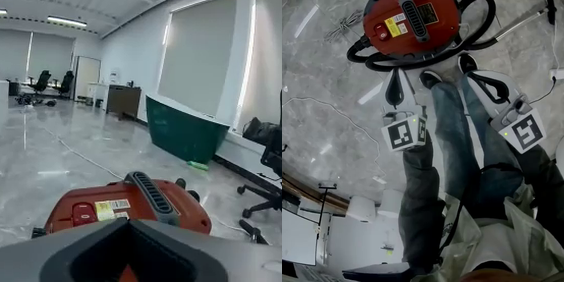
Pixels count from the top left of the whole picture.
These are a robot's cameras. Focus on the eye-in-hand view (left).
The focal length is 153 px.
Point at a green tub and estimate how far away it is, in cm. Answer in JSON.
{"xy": [183, 130], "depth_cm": 165.9}
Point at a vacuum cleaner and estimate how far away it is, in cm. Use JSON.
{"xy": [125, 206], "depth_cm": 24.0}
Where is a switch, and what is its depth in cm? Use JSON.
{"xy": [81, 212], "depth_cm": 20.8}
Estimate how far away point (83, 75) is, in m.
5.944
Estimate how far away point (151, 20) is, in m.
3.174
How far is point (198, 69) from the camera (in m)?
2.319
